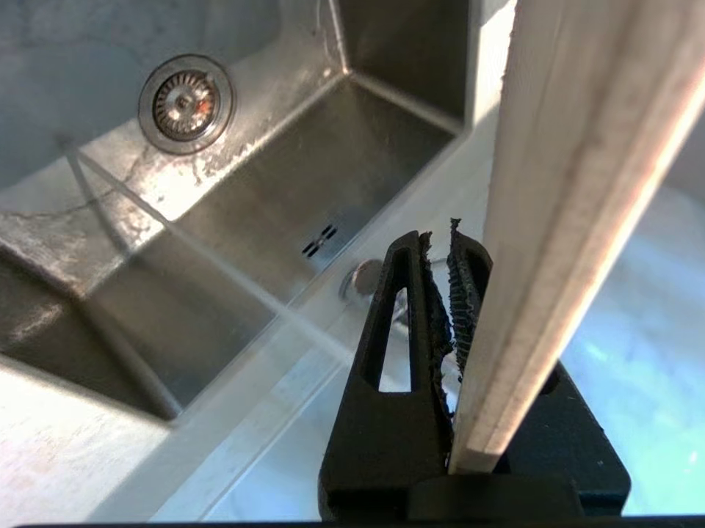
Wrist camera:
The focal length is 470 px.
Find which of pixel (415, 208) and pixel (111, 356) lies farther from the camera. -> Pixel (415, 208).
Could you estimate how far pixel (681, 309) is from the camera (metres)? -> 0.576 m.
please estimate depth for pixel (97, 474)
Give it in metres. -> 0.429 m.
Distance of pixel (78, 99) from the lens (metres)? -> 0.461 m.
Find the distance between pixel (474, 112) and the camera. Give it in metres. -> 0.606 m.
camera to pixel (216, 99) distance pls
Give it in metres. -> 0.573 m.
